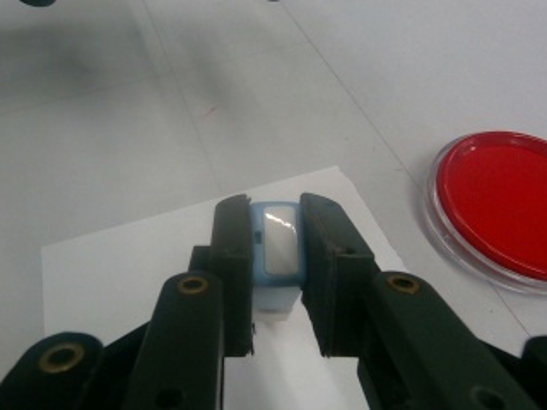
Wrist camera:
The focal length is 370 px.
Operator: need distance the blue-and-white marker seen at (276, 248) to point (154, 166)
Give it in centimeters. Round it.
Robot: Best guess: 12 cm.
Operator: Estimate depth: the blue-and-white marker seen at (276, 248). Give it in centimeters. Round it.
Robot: That's 8 cm.
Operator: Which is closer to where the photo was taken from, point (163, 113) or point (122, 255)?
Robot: Point (122, 255), by the look of it.
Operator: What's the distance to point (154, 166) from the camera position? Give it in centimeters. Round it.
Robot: Point (154, 166) sits about 18 cm away.
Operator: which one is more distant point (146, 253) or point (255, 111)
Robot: Point (255, 111) is further.
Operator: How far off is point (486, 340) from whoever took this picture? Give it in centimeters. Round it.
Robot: I'd estimate 15 cm.
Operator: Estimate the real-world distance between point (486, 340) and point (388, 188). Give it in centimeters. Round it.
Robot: It's about 8 cm.
